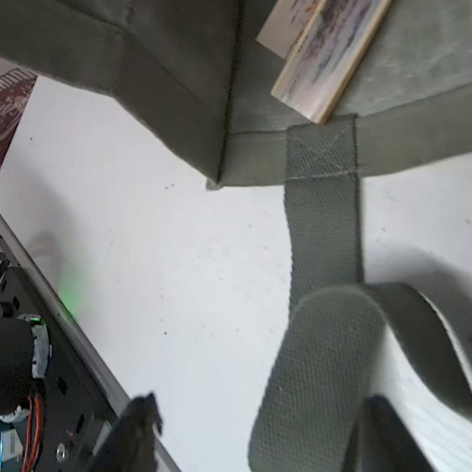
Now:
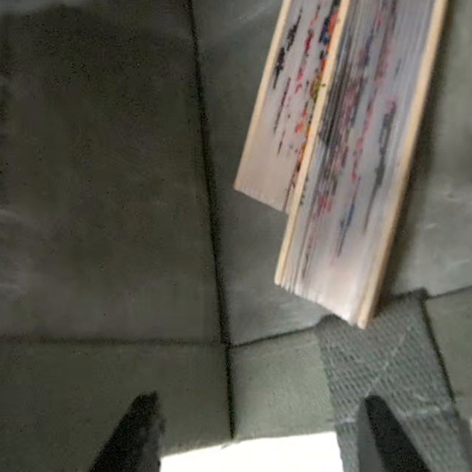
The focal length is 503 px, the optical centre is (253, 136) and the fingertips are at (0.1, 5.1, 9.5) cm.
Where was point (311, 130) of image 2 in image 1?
[316, 10]
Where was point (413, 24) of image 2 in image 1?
out of view
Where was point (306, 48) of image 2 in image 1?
out of view
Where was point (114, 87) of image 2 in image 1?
out of view
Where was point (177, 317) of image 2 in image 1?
[208, 92]
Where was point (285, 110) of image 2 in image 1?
out of view
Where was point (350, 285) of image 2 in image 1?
[316, 100]
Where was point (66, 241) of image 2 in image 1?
[166, 13]
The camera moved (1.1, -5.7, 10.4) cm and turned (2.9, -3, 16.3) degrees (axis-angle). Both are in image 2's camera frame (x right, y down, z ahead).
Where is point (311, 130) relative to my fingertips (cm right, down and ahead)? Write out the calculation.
Match in image 1: (316, 10)
Lens distortion: small, but non-square pixels can throw off triangulation
Estimated depth ≈ 17.5 cm
Right of the camera = (x − centre x) × depth ÷ focal length = (311 − 253) × 17.5 ÷ 503 = 2.0 cm
Down from the camera = (y − centre y) × depth ÷ focal length = (130 − 136) × 17.5 ÷ 503 = -0.2 cm
From the fingertips = (right, down, depth) − fingertips = (2.0, -0.2, 17.5) − (0.1, 5.1, 9.5) = (1.9, -5.3, 8.0) cm
If I closed now, would that point be between the fingertips? no
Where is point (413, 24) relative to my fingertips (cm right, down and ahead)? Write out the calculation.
Match in image 1: out of view, so can't triangulate
Estimated depth ≈ 15.0 cm
Right of the camera ≈ 4.8 cm
Down from the camera ≈ -3.1 cm
From the fingertips = (right, down, depth) − fingertips = (4.8, -3.1, 15.0) − (0.1, 5.1, 9.5) = (4.7, -8.2, 5.5) cm
If I closed now, would that point be between the fingertips? no
